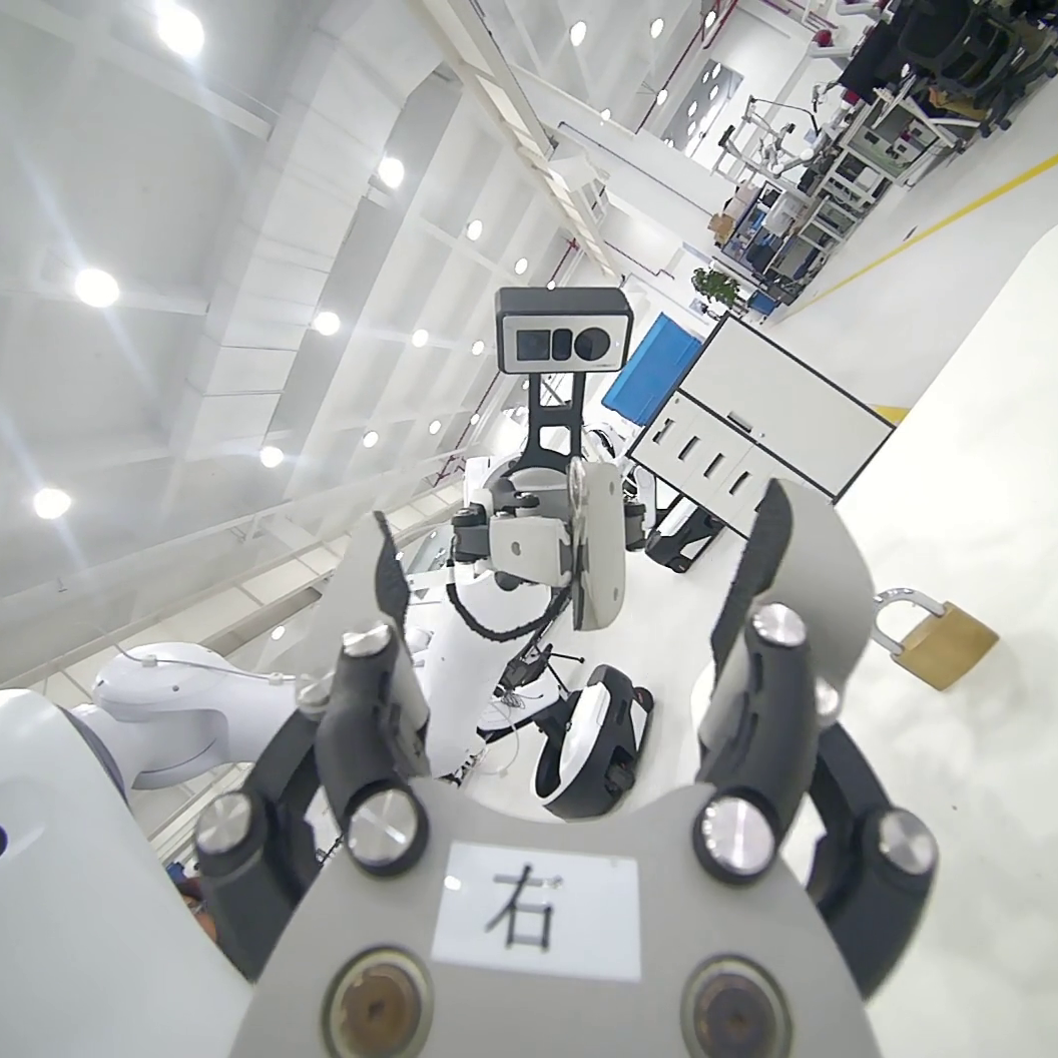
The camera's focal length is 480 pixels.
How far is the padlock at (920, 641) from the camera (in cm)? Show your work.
Real size: about 4.2 cm
Endpoints: (904, 667), (947, 602)
Size in the image = sqrt((947 - 904)^2 + (667 - 602)^2) = 78 px
Distance = focal length * real size / size in the image = 480 * 4.2 / 78 = 25.8 cm
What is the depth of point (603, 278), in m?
6.618
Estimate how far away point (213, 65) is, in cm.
236.9
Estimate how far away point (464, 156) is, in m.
4.283
